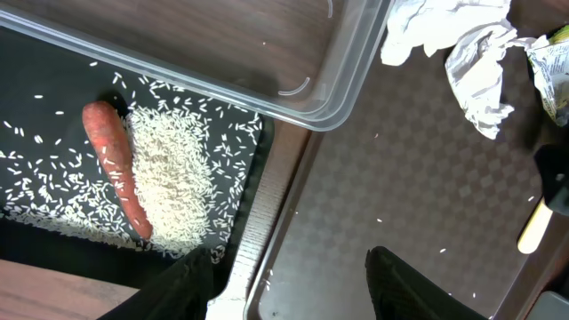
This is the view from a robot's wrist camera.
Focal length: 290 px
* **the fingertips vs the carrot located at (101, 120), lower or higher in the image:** lower
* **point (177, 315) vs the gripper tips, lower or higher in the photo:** lower
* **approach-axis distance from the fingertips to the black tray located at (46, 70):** 179 mm
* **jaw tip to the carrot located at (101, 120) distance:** 212 mm
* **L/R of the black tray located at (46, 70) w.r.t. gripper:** left
